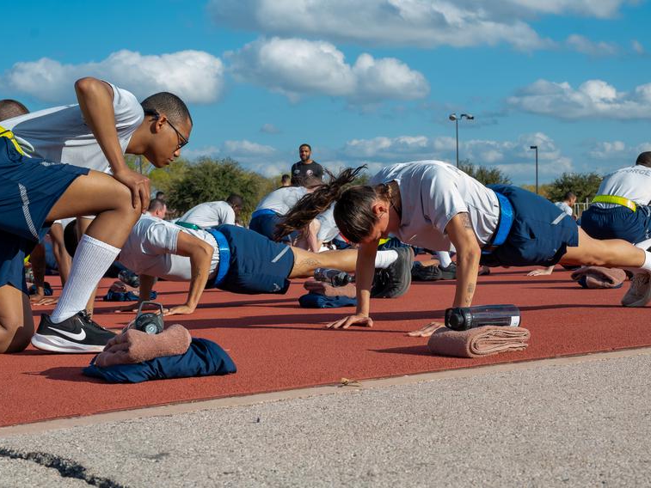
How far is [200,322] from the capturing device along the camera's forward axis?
711 centimetres

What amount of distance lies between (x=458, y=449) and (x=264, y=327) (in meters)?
3.87

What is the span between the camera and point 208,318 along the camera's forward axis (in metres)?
7.56

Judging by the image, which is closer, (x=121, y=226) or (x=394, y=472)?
(x=394, y=472)

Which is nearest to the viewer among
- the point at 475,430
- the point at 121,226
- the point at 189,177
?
the point at 475,430

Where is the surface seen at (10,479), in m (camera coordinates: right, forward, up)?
(-0.94, 2.61, -0.70)

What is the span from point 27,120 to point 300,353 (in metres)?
2.17

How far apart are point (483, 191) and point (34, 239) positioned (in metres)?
3.05

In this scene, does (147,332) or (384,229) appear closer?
(147,332)

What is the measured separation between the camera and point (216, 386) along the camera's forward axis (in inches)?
160

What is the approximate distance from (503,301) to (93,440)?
6.53 meters

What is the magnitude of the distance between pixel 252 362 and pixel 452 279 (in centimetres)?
853

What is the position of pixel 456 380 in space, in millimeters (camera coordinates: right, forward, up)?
(621, 4227, -648)

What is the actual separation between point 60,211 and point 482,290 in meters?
6.79

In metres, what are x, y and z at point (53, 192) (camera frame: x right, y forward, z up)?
(-1.46, 4.70, 0.28)

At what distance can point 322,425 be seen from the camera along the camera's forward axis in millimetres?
3259

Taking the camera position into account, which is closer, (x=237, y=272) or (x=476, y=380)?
(x=476, y=380)

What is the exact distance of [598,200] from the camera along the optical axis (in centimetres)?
1013

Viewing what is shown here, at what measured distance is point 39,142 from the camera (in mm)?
5399

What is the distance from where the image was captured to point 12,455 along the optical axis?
2860 millimetres

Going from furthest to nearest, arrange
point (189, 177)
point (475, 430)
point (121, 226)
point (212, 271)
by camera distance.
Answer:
point (189, 177), point (212, 271), point (121, 226), point (475, 430)

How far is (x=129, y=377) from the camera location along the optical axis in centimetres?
413

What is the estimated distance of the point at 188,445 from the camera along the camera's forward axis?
9.77ft
